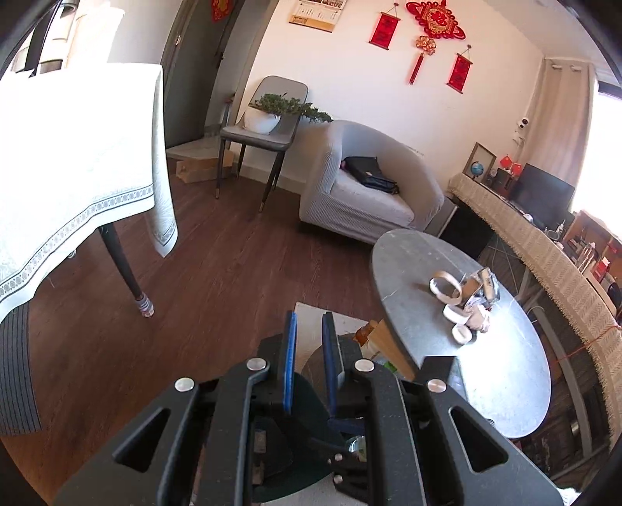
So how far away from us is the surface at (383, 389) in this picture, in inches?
2.6

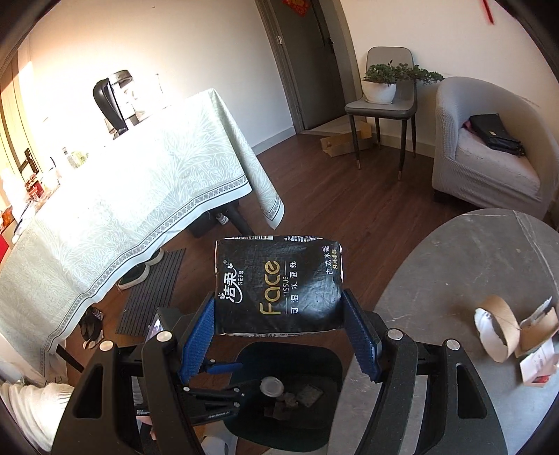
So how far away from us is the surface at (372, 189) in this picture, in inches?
44.9

